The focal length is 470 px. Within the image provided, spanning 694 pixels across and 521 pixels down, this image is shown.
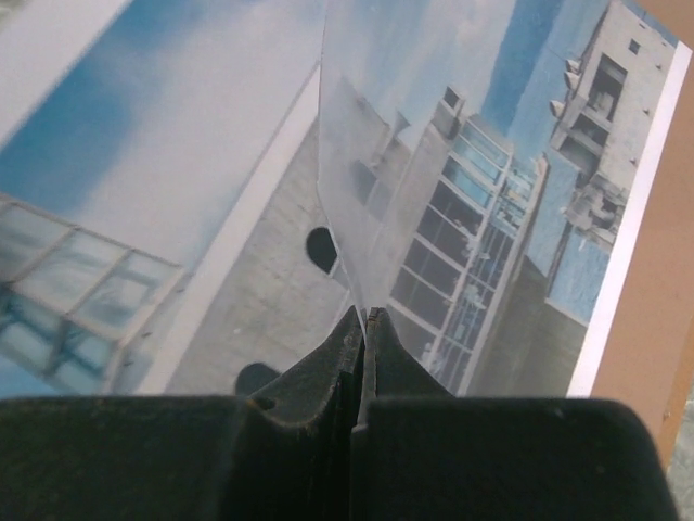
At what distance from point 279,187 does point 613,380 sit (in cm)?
22.0

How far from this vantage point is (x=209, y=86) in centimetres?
23.2

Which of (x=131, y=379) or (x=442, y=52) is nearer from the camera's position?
(x=131, y=379)

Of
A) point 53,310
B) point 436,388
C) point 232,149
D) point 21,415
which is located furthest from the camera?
point 232,149

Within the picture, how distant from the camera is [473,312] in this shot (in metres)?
0.25

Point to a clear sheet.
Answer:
[400, 163]

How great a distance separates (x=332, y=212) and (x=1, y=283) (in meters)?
0.14

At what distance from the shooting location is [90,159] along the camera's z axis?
0.700 feet

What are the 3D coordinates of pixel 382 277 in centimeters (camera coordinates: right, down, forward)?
(1.8, 0.8, 23.8)

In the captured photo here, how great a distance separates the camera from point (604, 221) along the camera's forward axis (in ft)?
0.92

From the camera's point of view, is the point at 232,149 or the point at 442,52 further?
the point at 442,52

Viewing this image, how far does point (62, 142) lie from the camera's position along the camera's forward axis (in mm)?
212

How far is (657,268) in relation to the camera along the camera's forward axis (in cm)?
28.7

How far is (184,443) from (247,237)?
193 mm

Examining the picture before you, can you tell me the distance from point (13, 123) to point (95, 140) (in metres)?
0.03

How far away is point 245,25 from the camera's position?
242 millimetres

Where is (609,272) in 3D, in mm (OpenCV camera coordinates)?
(162, 8, 276)

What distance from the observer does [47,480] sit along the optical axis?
0.107 feet
